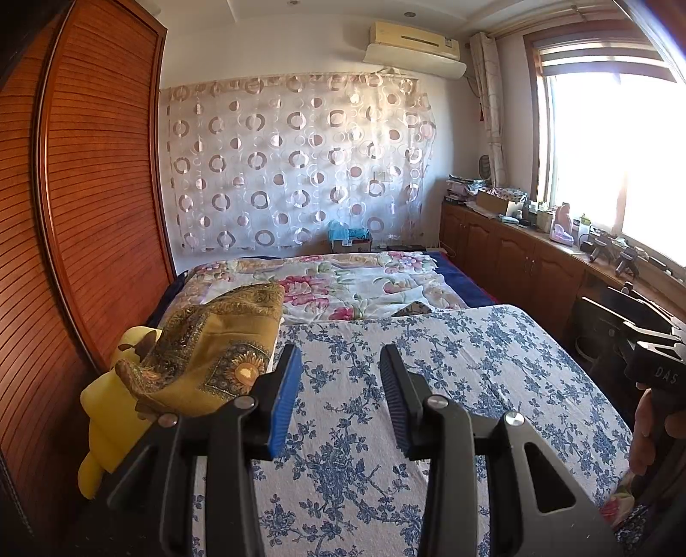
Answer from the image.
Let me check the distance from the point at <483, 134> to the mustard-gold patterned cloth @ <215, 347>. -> Around 2565 mm.
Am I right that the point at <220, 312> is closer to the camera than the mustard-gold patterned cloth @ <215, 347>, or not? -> no
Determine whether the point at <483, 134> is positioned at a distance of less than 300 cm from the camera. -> yes
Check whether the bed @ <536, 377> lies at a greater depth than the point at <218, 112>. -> no
